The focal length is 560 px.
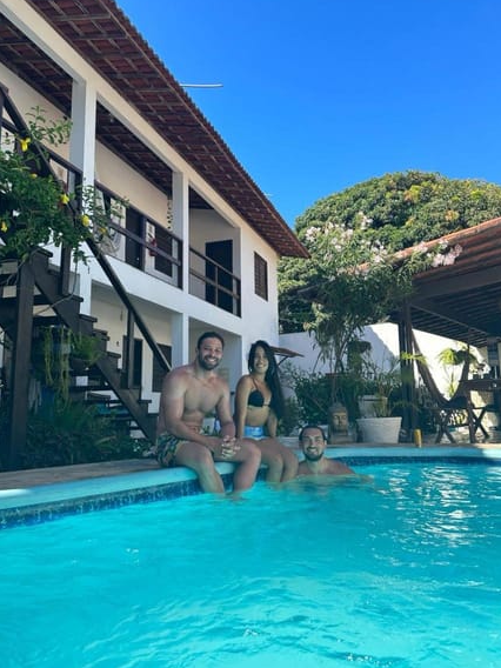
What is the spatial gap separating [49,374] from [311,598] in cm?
392

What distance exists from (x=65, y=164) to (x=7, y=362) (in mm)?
2542

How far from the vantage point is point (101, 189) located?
757 centimetres

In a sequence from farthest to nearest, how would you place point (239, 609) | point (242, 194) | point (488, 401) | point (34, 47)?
1. point (488, 401)
2. point (242, 194)
3. point (34, 47)
4. point (239, 609)

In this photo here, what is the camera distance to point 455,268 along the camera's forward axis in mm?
9241

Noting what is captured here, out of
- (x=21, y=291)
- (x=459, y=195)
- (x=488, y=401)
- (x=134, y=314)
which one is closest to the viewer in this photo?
(x=21, y=291)

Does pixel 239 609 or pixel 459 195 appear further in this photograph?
pixel 459 195

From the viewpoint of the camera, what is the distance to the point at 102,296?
9864mm

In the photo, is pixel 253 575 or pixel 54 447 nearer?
pixel 253 575

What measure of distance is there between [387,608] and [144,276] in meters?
7.34

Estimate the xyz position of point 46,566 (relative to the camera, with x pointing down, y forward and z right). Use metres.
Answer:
(1.16, 2.80, -1.02)

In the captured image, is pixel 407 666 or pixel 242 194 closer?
pixel 407 666

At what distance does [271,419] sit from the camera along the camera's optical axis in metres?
5.69

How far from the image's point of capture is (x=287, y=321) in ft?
70.4

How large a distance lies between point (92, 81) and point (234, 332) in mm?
6256

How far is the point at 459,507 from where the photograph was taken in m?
4.39

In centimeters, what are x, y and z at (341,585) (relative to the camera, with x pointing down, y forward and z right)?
(110, 248, 40)

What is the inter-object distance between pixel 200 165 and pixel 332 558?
888 centimetres

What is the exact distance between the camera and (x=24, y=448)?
4689mm

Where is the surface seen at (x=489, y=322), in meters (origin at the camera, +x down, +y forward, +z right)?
(-0.28, 13.65, 5.81)

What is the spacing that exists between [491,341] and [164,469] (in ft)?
36.2

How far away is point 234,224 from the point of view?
500 inches

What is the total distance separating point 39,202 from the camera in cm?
449
